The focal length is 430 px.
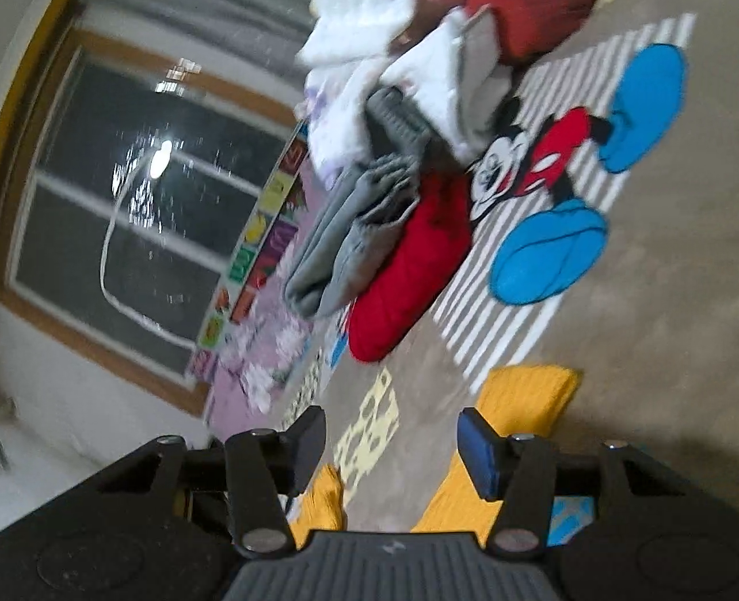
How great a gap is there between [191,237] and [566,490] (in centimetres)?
198.5

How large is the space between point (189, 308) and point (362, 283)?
1681 millimetres

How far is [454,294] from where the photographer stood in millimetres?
379

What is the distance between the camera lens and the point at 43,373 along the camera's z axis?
1962mm

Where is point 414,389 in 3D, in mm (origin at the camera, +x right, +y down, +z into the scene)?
(39, 77, 365)

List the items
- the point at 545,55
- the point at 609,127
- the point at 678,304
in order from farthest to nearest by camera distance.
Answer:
the point at 545,55
the point at 609,127
the point at 678,304

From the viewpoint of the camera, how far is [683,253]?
143 mm

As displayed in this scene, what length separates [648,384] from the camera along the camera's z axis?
0.136m

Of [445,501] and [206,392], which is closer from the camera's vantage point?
[445,501]

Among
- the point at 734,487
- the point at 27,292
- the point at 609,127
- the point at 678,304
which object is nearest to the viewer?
the point at 734,487

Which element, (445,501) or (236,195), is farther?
(236,195)

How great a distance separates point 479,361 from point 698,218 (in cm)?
17.2

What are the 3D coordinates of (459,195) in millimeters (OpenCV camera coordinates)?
(99, -118, 461)

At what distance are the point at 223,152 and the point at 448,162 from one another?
5.073ft

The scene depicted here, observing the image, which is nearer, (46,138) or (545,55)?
(545,55)

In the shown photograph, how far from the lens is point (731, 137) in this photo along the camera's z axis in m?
0.128

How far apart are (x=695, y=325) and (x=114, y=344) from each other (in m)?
2.365

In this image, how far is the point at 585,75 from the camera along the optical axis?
0.976 feet

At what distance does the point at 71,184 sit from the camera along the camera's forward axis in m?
1.731

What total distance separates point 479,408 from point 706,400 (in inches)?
5.02

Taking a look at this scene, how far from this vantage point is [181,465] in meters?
0.078

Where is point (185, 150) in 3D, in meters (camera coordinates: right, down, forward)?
(-0.837, -0.683, 1.736)

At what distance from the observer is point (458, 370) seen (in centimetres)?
30.0
